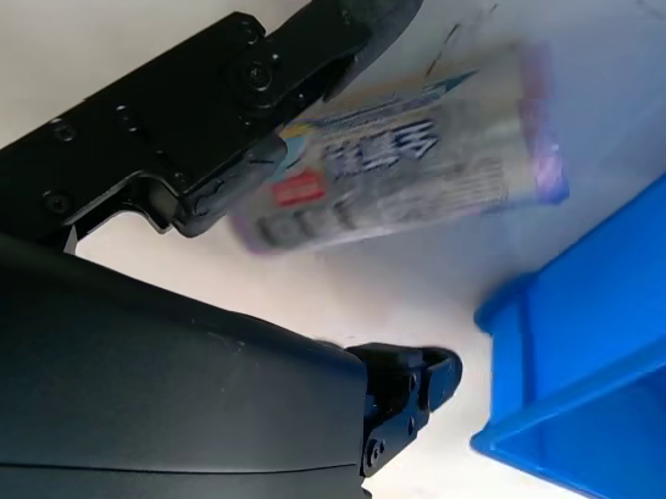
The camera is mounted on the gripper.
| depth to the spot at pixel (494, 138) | 14.6 cm. |
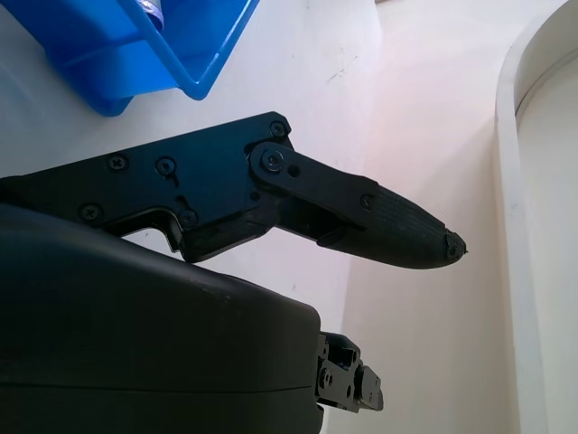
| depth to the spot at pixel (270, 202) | 8.7 cm. |
